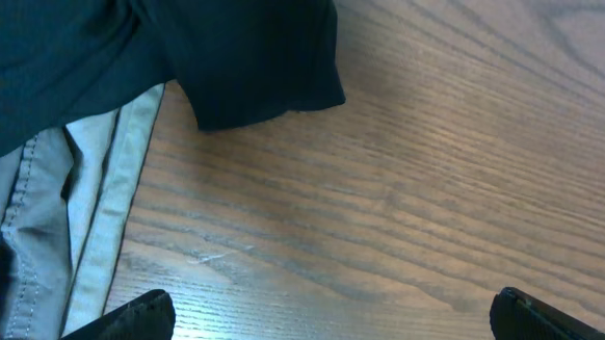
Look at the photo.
(1) To grab the black garment seen at (89, 50), do I steer left or right?
Solution: left
(2) What lateral offset separates the grey trousers seen at (69, 175) from the gripper's fingertips (centimetres)?
Solution: left by 13.5 cm
(3) How far does the arm still need to advance before the fingertips are even with the grey trousers seen at (69, 175) (centimetres)?
Solution: 8.5 cm
(4) what depth is the black garment seen at (89, 50) at
Report lengths in centimetres.
Solution: 16.1 cm
